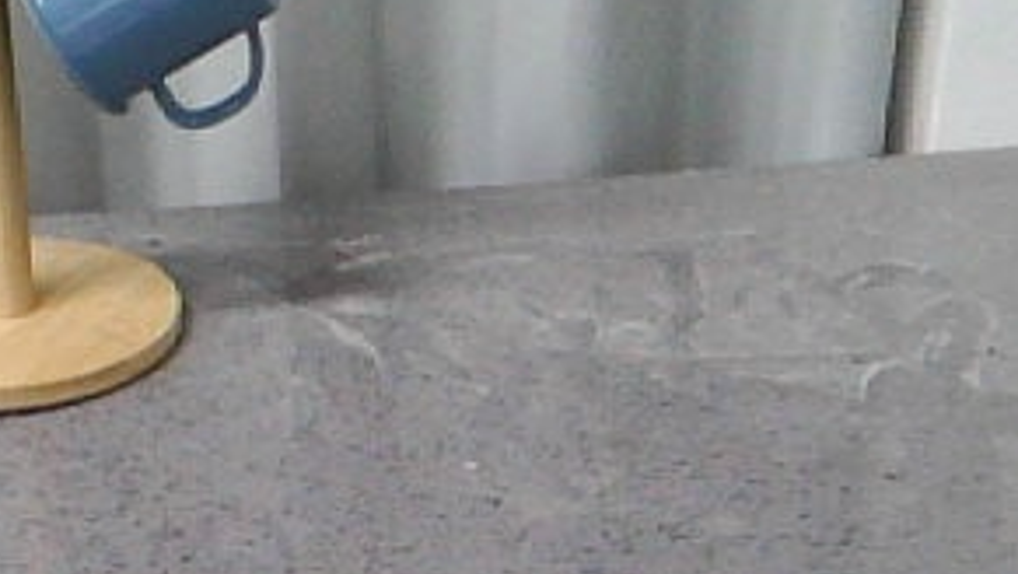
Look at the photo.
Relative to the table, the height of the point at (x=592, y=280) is 0.0 cm.
